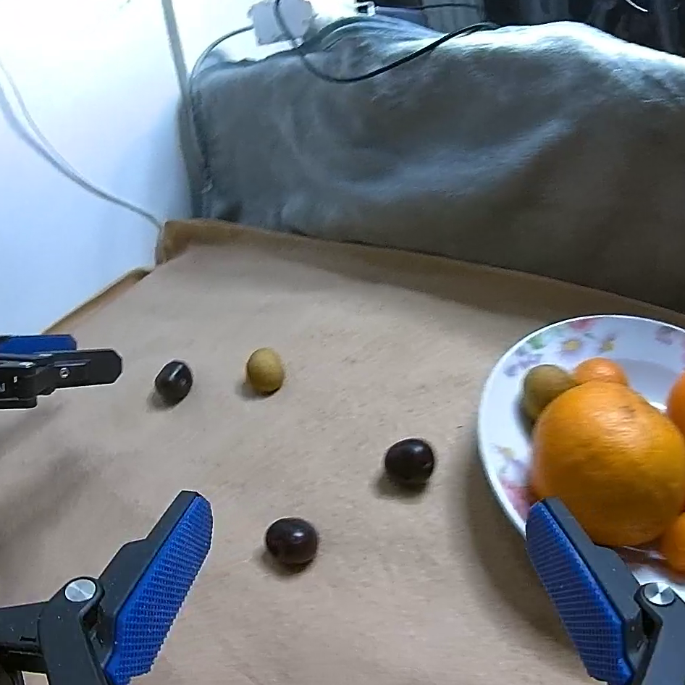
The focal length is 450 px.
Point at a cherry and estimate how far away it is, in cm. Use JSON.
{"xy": [292, 542], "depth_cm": 18.0}
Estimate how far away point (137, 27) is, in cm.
31.6
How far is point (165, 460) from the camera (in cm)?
24.5
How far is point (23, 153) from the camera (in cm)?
28.6
